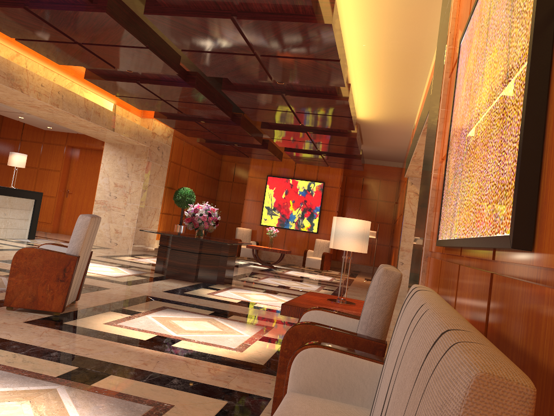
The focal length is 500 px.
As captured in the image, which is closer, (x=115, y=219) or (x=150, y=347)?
(x=150, y=347)

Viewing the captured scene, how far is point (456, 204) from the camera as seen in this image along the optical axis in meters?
2.74

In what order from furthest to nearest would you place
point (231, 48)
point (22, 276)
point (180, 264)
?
point (180, 264)
point (231, 48)
point (22, 276)

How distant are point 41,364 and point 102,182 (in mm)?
10551

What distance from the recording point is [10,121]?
609 inches

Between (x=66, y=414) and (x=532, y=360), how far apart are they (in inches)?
88.7

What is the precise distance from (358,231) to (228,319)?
217cm

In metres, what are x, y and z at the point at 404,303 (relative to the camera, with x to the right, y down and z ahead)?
(0.52, 0.39, 2.06)

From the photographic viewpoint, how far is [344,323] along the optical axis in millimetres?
3353

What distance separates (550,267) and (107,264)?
29.1 feet

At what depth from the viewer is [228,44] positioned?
6.18 meters

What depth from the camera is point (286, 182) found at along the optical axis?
17.0 m

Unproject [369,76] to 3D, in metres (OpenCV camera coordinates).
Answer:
(1.76, -2.48, 9.34)

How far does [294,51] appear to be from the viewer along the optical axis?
6.10 meters

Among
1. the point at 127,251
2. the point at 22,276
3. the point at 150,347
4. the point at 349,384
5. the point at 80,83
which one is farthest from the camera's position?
the point at 127,251

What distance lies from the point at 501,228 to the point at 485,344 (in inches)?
33.2

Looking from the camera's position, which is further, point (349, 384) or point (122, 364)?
point (122, 364)

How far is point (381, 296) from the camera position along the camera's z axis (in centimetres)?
281

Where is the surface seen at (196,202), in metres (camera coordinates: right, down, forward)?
(-2.86, -0.21, 17.82)

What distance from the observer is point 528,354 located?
1.40 m

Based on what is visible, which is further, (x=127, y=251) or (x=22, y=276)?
(x=127, y=251)

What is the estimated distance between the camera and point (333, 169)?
16.8 meters

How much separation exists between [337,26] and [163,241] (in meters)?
5.13
